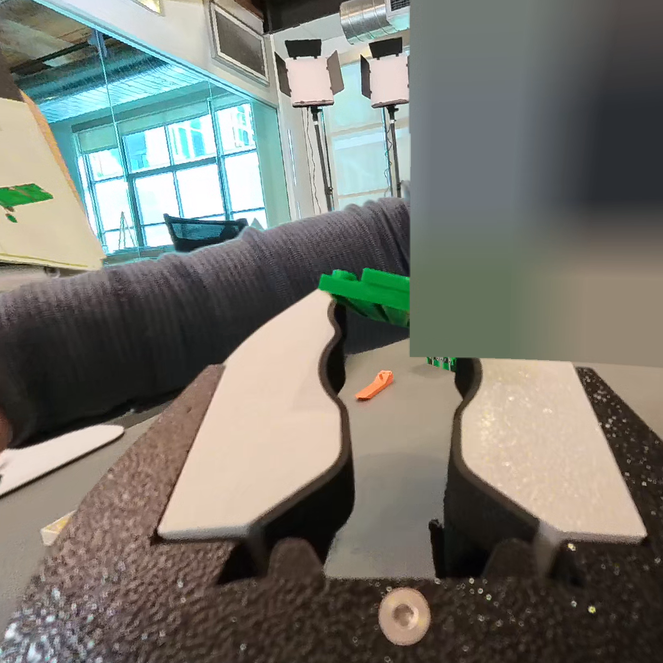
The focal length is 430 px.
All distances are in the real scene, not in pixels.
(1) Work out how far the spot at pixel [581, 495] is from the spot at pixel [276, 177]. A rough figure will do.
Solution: I'd say 198 inches.
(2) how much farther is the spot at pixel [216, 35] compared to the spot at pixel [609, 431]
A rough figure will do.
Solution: Just about 143 inches.
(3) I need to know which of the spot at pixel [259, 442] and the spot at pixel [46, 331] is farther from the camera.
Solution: That would be the spot at pixel [46, 331].
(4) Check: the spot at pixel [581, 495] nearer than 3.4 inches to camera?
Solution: Yes
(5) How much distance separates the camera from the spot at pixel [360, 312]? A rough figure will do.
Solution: Close to 5 inches.
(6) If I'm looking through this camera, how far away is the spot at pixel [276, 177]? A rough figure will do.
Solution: The camera is 187 inches from the spot at pixel [276, 177].
